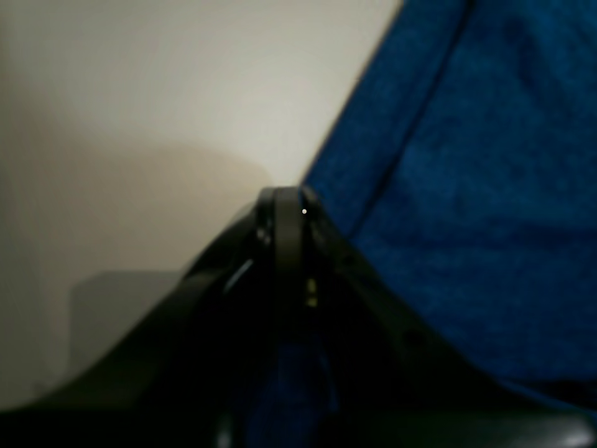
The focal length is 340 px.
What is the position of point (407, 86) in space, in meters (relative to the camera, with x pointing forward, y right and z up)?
(0.120, 0.038, 0.048)

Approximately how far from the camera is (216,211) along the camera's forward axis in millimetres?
122

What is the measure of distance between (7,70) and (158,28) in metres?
0.069

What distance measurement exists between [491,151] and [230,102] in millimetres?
94

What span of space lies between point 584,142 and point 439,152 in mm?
48

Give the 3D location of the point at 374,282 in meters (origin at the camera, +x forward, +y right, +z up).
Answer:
(0.075, 0.017, -0.013)

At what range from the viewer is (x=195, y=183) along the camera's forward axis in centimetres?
12.4

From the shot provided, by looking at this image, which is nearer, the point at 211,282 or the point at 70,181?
the point at 211,282

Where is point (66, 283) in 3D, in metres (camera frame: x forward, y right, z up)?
(0.125, -0.089, -0.023)

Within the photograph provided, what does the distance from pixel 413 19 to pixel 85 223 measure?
5.57 inches

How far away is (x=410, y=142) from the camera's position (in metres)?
0.119

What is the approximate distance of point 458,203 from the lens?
11.6cm

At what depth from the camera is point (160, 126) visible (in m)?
0.127

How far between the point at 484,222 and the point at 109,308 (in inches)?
5.37

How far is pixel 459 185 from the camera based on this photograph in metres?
0.117

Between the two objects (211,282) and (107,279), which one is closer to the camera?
(211,282)

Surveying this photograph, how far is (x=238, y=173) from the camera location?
0.402 feet

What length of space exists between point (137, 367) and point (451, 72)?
129 millimetres

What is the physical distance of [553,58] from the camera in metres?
0.118

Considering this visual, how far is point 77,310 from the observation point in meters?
0.123
